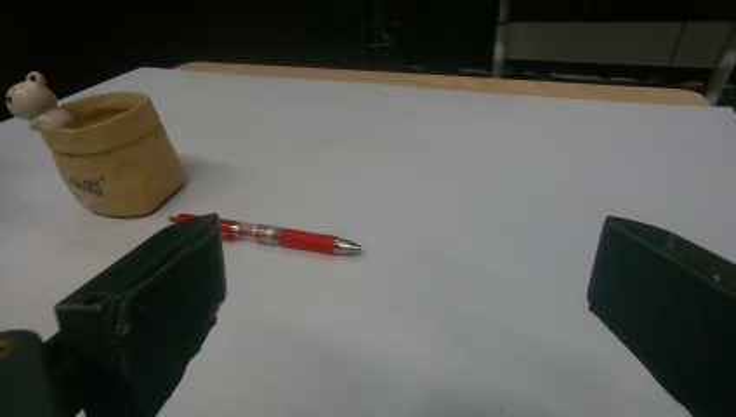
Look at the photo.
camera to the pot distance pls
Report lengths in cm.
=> around 25.7 centimeters
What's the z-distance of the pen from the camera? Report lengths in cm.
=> around 24.3 centimeters
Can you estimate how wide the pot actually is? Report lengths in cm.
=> around 8.0 centimeters
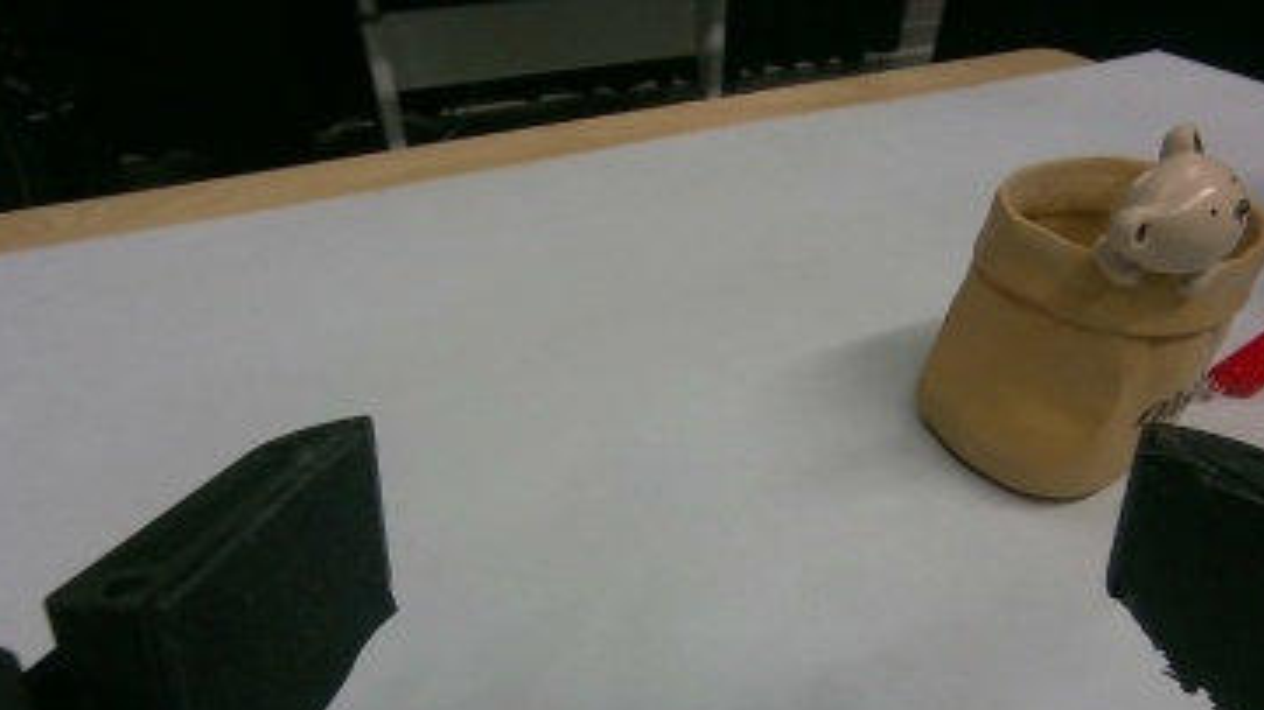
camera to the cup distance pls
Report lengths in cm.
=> around 19.8 centimeters
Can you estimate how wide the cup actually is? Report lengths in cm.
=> around 7.2 centimeters
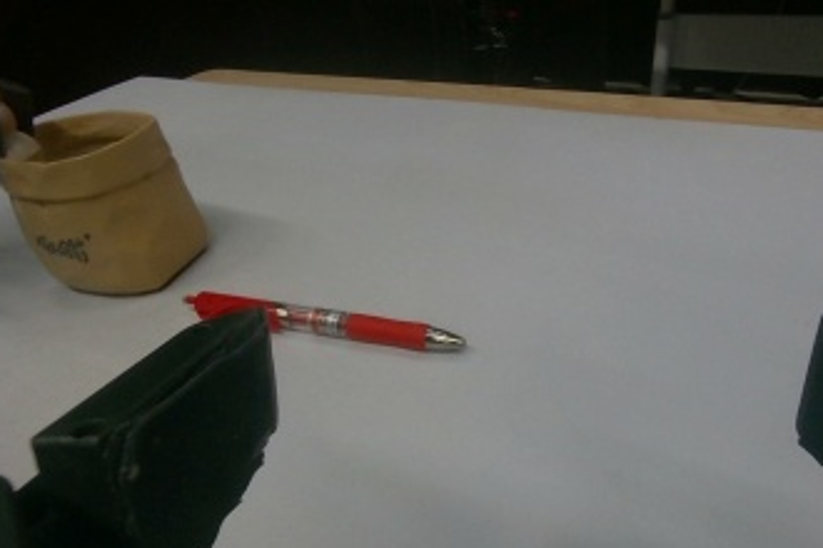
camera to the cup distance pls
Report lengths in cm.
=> around 25.5 centimeters
